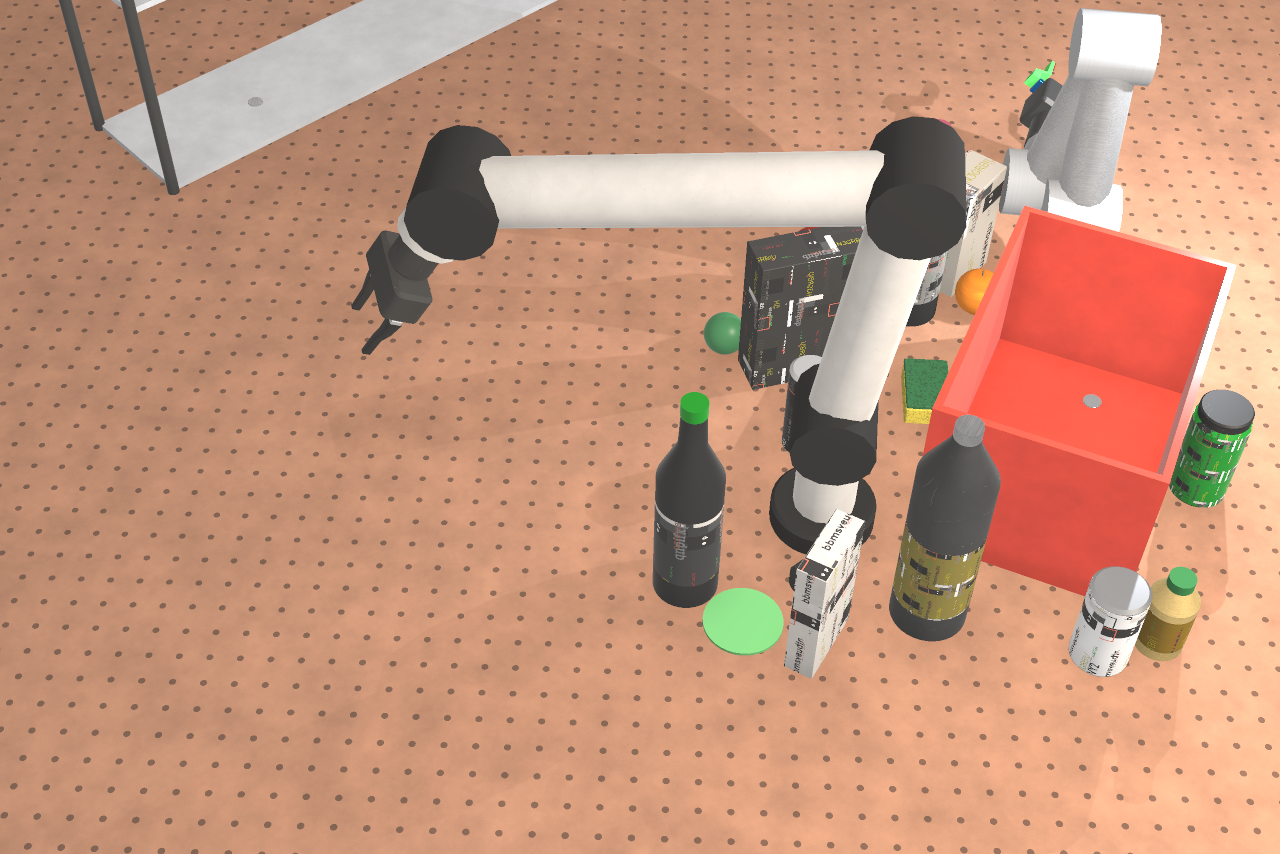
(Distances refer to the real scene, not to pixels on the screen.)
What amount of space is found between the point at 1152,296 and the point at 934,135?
23.17 inches

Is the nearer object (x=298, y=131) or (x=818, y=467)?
(x=818, y=467)

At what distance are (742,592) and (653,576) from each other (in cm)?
10.4

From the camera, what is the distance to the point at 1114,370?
7.147ft

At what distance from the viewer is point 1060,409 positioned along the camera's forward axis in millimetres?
2136

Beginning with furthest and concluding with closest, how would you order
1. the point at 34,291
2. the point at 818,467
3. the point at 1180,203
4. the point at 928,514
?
1. the point at 1180,203
2. the point at 34,291
3. the point at 818,467
4. the point at 928,514

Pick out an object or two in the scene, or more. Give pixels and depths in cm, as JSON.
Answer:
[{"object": "jar", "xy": [1212, 448], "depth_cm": 195.1}, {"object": "bottle", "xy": [945, 534], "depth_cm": 175.5}]

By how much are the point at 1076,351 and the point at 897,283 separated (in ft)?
1.951

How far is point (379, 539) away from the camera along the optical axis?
6.501ft

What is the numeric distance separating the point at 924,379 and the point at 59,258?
1.187 m

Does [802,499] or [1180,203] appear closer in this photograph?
[802,499]

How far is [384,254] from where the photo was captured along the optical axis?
1.801m

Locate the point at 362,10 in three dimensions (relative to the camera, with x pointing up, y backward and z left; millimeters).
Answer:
(674, -2714, 449)

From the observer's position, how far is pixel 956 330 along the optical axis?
2.237m

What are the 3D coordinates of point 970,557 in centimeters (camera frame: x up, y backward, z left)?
(-13.9, -178.9, -35.2)

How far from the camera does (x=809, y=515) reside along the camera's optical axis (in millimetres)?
1961

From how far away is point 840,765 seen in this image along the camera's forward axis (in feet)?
5.844

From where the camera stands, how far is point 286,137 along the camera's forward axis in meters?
2.500
